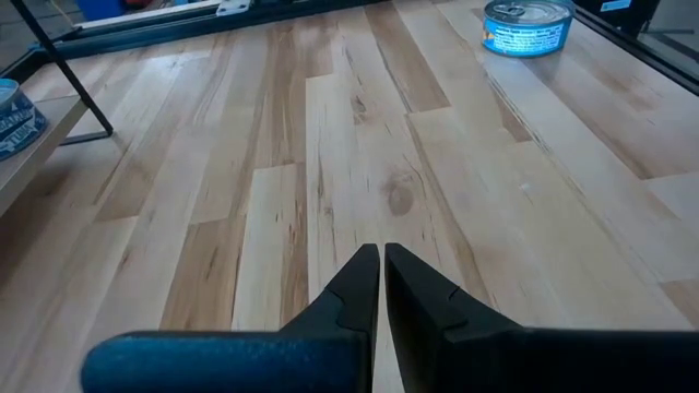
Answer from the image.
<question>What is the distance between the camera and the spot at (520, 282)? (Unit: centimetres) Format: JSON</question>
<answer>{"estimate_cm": 19.1}</answer>
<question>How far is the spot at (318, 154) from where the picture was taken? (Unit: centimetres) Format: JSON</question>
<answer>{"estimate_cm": 29.2}</answer>
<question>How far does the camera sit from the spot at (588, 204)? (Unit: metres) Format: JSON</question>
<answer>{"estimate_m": 0.221}</answer>
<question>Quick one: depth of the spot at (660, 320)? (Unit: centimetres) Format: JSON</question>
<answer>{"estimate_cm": 16.8}</answer>
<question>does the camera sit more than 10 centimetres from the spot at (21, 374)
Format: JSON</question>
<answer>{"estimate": true}</answer>
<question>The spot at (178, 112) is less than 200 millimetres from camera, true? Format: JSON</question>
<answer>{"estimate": false}</answer>
